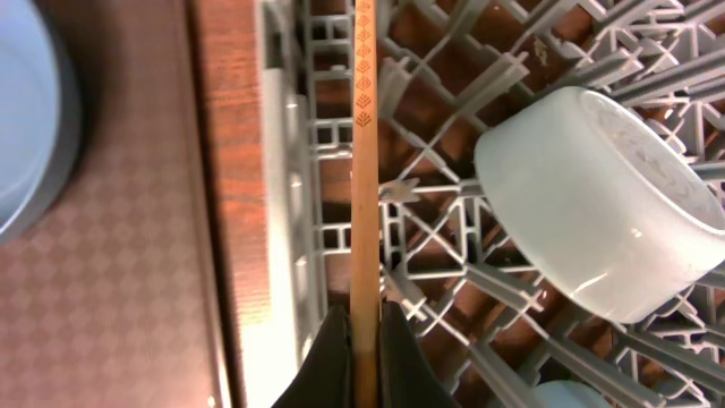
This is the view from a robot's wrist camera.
1. Could you check if the surface at column 449, row 300 is closer to the camera than 120 millimeters?
No
2. How far do you reckon the surface at column 690, row 102 is from the surface at column 440, row 77? No need to be exact.
167 millimeters
3. distance from the surface at column 449, row 300 to the surface at column 206, row 24? No need to be exact.
244 millimeters
4. The surface at column 440, row 77 is how far from the camera? No need to be exact.
251 millimeters
5. How much distance lies between the surface at column 203, row 115 and the surface at column 644, row 56, point to point? No need to be exact.
298 millimeters
